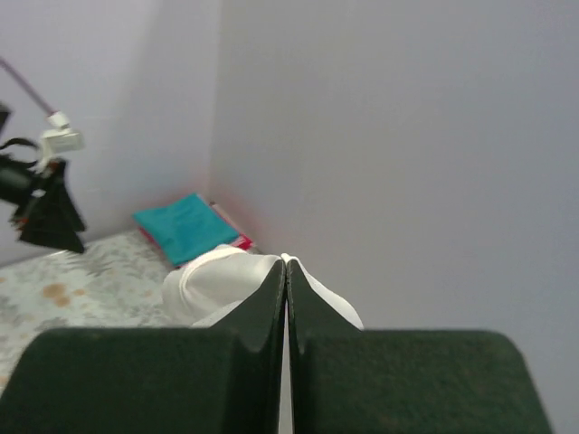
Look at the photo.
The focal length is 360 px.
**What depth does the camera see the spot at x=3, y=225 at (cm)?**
About 79.6cm from the camera.

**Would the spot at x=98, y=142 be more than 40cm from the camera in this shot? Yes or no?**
Yes

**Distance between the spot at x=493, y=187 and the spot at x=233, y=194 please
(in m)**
0.722m

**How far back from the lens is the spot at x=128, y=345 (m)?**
0.033m or so.

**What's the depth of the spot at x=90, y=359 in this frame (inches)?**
Depth: 1.3in.

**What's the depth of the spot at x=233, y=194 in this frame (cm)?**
Roughly 107.5cm from the viewpoint.

